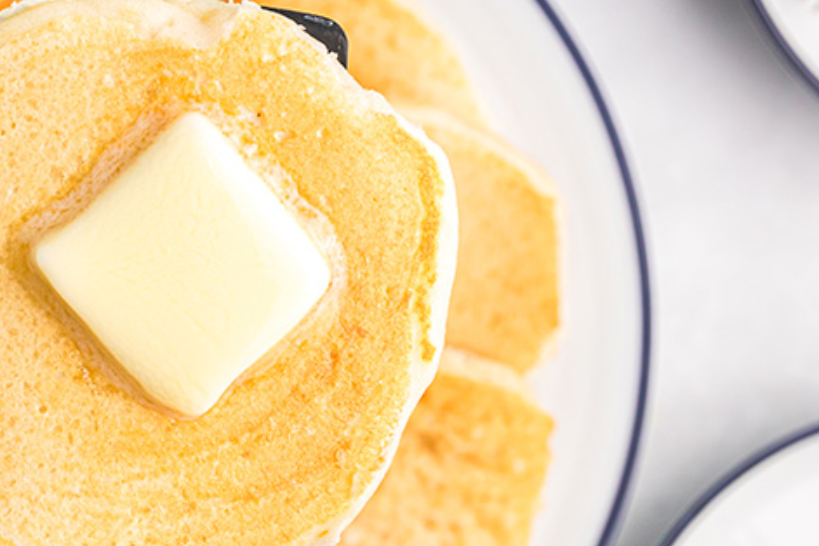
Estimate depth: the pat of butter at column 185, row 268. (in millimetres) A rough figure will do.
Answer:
352 mm.
